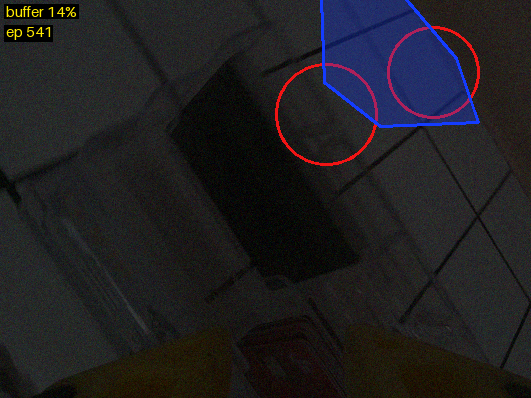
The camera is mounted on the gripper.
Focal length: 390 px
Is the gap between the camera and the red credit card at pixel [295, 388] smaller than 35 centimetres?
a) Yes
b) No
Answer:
a
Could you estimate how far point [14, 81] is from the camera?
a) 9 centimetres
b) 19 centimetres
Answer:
b
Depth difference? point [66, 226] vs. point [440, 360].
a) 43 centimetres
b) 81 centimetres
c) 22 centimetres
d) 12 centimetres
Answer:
d
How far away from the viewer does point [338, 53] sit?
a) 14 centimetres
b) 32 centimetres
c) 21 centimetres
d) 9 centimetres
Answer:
b
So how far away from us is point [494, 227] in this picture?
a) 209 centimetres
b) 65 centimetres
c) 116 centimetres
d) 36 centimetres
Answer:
d
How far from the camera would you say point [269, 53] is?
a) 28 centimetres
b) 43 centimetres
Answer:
a
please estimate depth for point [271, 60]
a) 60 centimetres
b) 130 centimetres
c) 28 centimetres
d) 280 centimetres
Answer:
c
